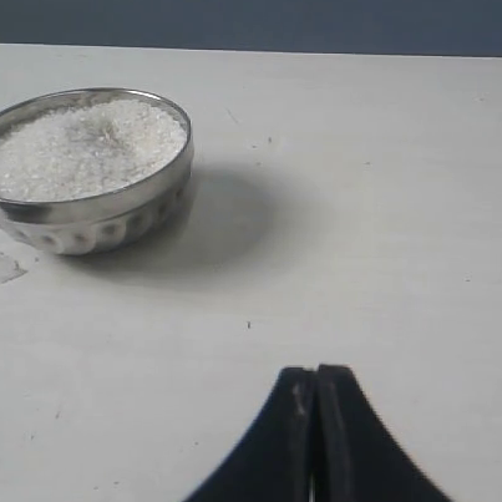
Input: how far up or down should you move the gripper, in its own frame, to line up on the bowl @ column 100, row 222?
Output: Down by 38 mm
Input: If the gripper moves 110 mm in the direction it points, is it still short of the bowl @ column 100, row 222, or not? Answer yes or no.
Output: Yes
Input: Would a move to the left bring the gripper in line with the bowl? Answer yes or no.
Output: Yes
